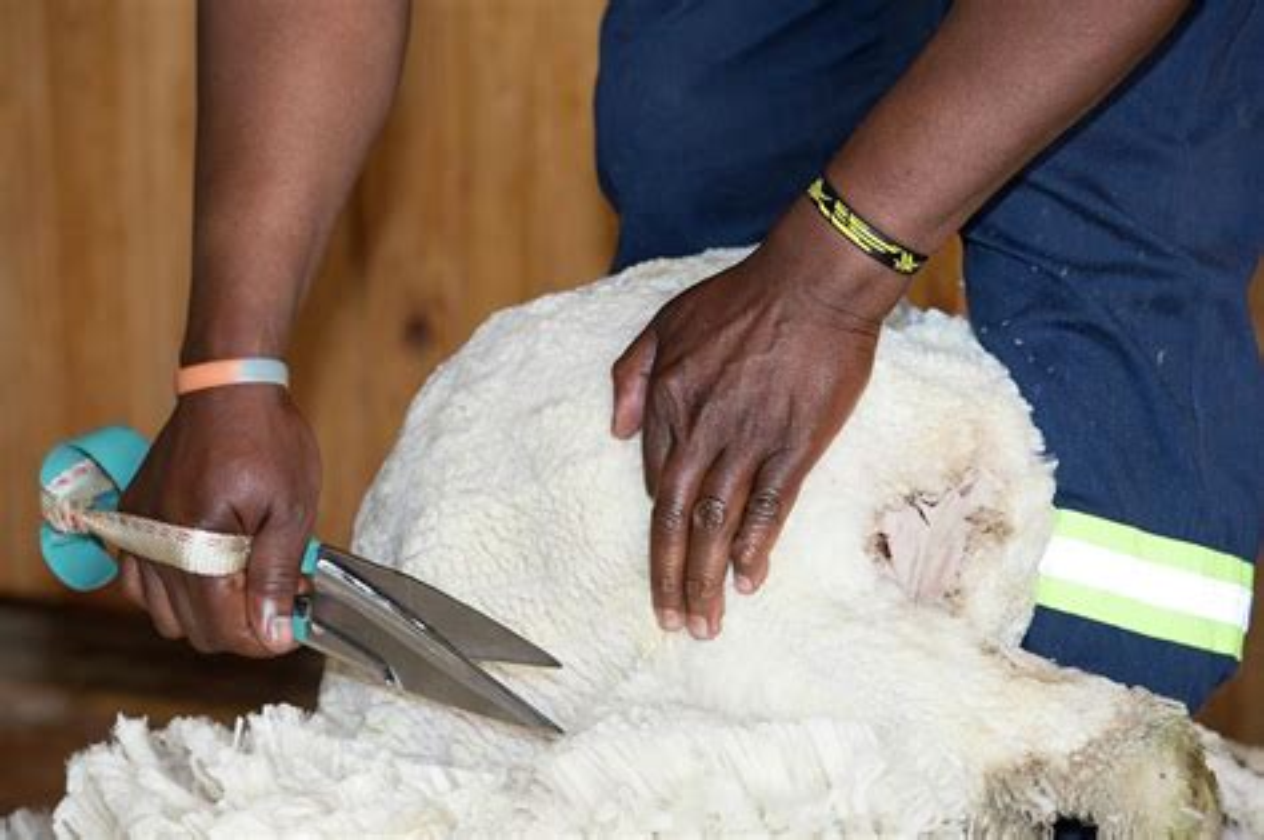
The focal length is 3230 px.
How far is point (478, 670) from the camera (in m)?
1.601
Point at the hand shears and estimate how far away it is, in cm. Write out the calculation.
Location: (334, 604)
Edge pixels: (41, 481), (558, 726)
Size in pixels = √((558 - 41)² + (726 - 481)²) = 572 px
True size ≈ 28.8 cm
Depth = focal length · true size / size in pixels = 3230 · 28.8 / 572 = 162.6 cm
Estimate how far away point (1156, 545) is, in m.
1.658
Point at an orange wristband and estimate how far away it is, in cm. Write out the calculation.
Location: (230, 374)
Edge pixels: (177, 380), (289, 369)
Size in pixels = √((289 - 177)² + (380 - 369)²) = 113 px
True size ≈ 6.0 cm
Depth = focal length · true size / size in pixels = 3230 · 6.0 / 113 = 171.5 cm
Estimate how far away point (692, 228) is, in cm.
190.9
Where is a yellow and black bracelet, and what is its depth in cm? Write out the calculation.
Location: (862, 230)
Edge pixels: (809, 188), (916, 273)
Size in pixels = √((916 - 809)² + (273 - 188)²) = 137 px
True size ≈ 6.7 cm
Depth = focal length · true size / size in pixels = 3230 · 6.7 / 137 = 158.0 cm
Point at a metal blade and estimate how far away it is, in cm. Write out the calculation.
Location: (414, 652)
Edge pixels: (316, 588), (561, 732)
Size in pixels = √((561 - 316)² + (732 - 588)²) = 284 px
True size ≈ 14.2 cm
Depth = focal length · true size / size in pixels = 3230 · 14.2 / 284 = 161.5 cm
